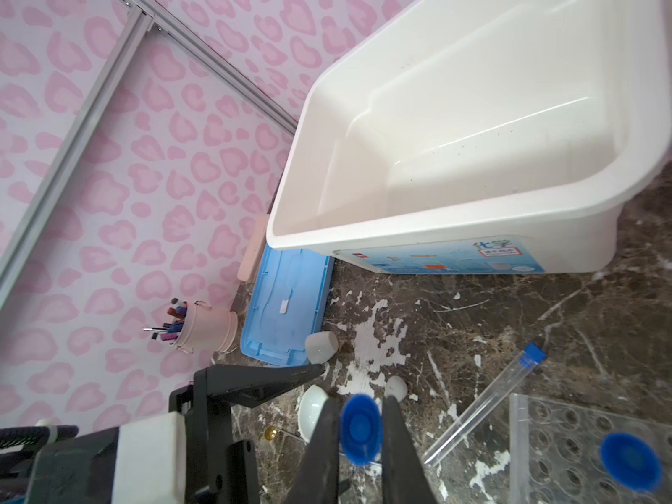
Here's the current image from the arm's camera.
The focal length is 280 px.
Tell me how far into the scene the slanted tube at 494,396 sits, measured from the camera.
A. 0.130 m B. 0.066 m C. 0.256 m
C

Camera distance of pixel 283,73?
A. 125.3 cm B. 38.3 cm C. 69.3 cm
C

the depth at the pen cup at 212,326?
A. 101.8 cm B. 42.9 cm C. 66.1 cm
C

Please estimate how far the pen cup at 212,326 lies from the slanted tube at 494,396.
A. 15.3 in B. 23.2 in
B

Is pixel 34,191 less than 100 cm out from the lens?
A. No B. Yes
B

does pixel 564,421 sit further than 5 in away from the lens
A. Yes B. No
A

